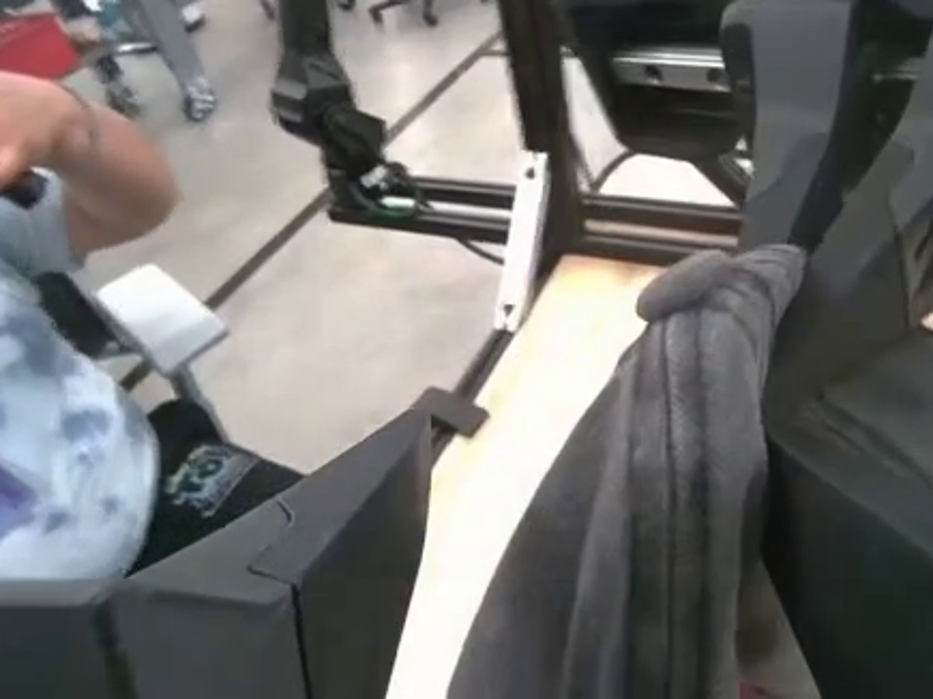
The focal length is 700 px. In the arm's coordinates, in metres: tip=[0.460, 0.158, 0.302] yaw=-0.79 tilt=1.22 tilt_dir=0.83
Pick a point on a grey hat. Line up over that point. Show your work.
Grey hat: at (657, 466)
Spot straight below the gripper: (586, 434)
Error right in the picture ≈ 0.009 m
Error up in the picture ≈ -0.013 m
Picture right, in the arm's axes = (cos(yaw), sin(yaw)) = (cos(-0.79), sin(-0.79)) = (0.704, -0.710)
Picture up, in the arm's axes = (-sin(yaw), cos(yaw)) = (0.710, 0.704)
Move = error right × picture right + error up × picture up = 0.009 × (0.704, -0.710) + (-0.013) × (0.710, 0.704) = (-0.003, -0.016) m
Goal = tip + move = (0.460, 0.158) + (-0.003, -0.016) = (0.457, 0.142) m
Length of the move = √((-0.003)² + (-0.016)²) = 0.016 m
Lined up already (within 0.02 m)? 0.016 < 0.02, so yes
